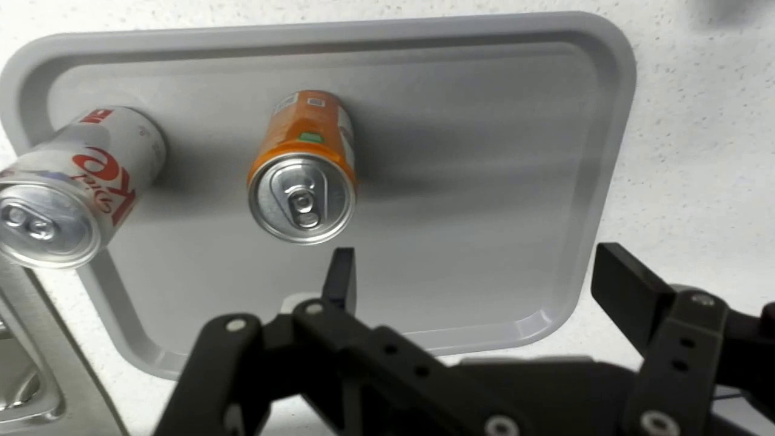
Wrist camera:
Please check if the orange-gold can at pixel (303, 171)'s width goes beyond 3 cm. Yes or no?
Answer:
Yes.
Give me the range from the camera to the silver-grey can at pixel (74, 183). Use a full sentence.
Answer:
The silver-grey can at pixel (74, 183) is at a depth of 21.2 cm.
Say the depth of the orange-gold can at pixel (303, 171). Use a full sentence.
Answer:
Measured from the camera, the orange-gold can at pixel (303, 171) is 21.6 cm away.
Compute the depth of the grey tray at pixel (488, 97) in camera coordinates. Use a full sentence.
Answer:
The depth at the grey tray at pixel (488, 97) is 31.5 cm.
